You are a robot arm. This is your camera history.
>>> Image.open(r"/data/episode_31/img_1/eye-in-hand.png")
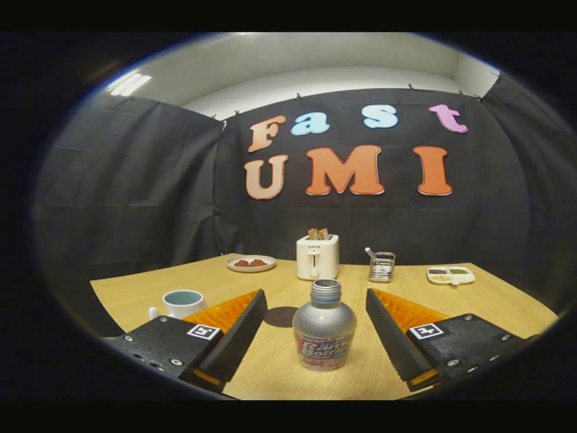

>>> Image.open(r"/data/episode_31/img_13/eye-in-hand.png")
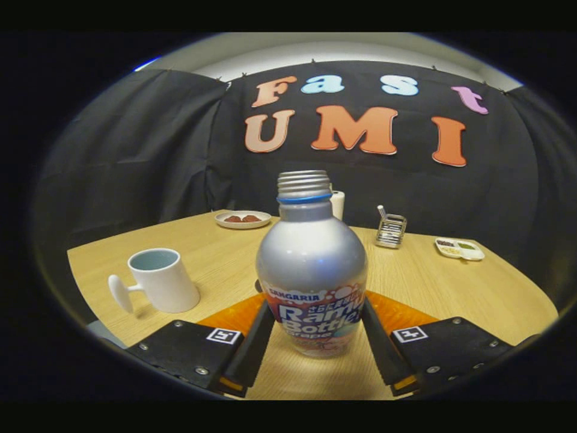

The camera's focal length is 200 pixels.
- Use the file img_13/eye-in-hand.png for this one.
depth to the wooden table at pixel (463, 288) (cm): 24.9
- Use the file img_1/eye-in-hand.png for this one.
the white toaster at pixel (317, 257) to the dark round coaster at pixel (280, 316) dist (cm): 26.8
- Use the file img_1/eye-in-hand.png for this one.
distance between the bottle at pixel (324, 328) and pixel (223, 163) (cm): 120.2
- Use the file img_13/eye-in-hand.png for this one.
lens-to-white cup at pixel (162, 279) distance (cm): 19.3
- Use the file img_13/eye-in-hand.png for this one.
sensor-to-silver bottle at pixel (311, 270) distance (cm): 8.9
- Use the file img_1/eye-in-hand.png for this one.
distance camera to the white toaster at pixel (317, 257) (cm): 59.1
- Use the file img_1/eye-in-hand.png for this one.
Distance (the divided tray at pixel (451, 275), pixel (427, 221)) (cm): 35.3
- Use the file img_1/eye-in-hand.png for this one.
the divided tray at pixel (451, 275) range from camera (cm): 44.8
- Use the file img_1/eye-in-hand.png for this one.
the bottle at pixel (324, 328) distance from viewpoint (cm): 16.9
